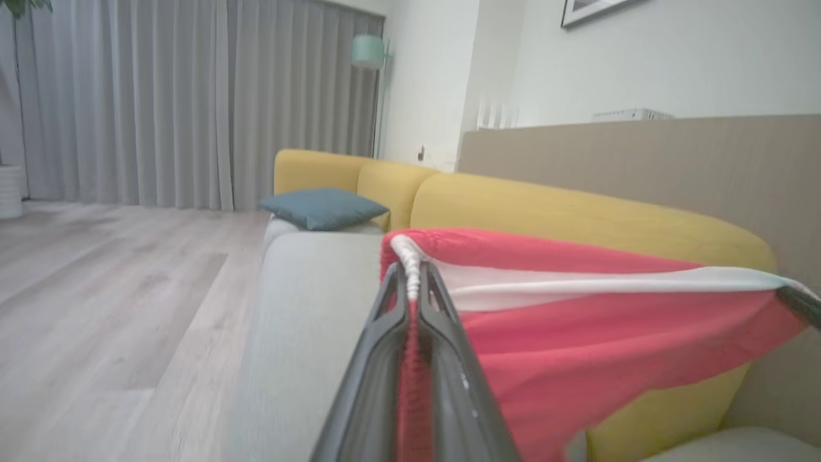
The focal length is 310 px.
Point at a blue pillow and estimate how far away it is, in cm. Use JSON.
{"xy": [326, 209], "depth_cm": 144.0}
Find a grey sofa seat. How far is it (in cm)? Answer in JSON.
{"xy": [321, 265], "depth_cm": 93.1}
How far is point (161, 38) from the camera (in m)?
2.553
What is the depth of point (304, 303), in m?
0.704
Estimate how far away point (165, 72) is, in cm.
263.8
